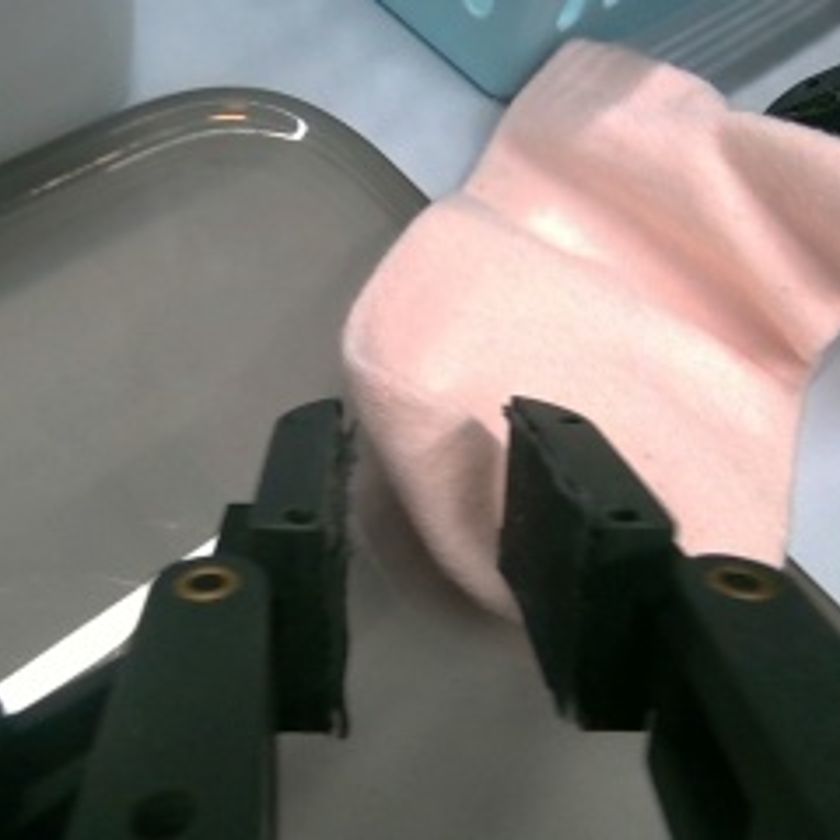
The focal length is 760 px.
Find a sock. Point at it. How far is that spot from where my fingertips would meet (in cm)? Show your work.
Where the fingertips would meet: at (412, 471), depth ~ 11.4 cm
Sock: at (656, 264), depth ~ 13.4 cm
Forward = object depth - fingertip depth = 13.4 - 11.4 = 2.0 cm
Right of the fingertips ~ 4.5 cm
Down from the fingertips ~ -3.5 cm
Distance = sqrt(forward**2 + right**2 + down**2) = sqrt(2.0**2 + 4.5**2 + (-3.5)**2) = 6.0 cm
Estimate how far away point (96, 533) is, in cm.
12.0
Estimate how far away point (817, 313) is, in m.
0.12
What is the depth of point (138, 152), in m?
0.15
